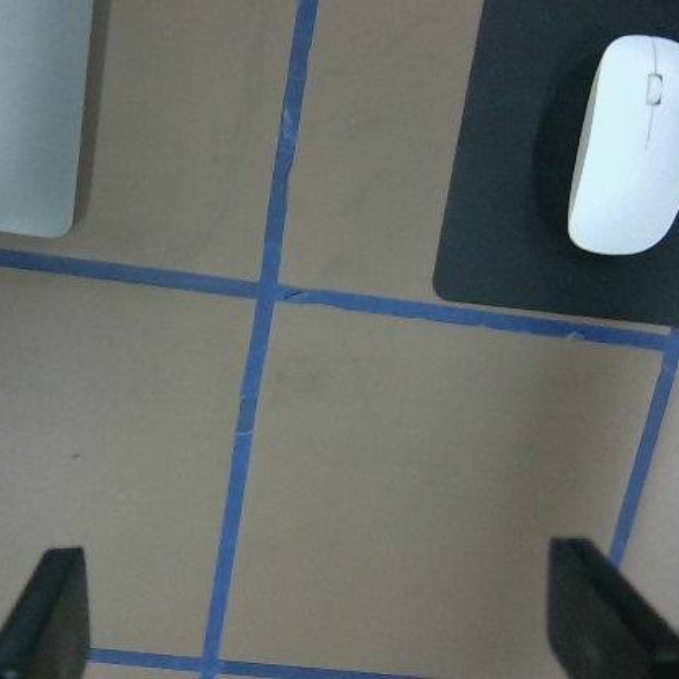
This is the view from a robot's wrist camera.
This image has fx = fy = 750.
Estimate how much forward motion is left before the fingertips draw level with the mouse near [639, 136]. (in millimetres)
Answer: 233 millimetres
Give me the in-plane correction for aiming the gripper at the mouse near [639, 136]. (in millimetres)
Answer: right 181 millimetres; up 114 millimetres
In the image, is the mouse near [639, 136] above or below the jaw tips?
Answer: above
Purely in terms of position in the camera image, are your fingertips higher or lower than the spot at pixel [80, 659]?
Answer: higher
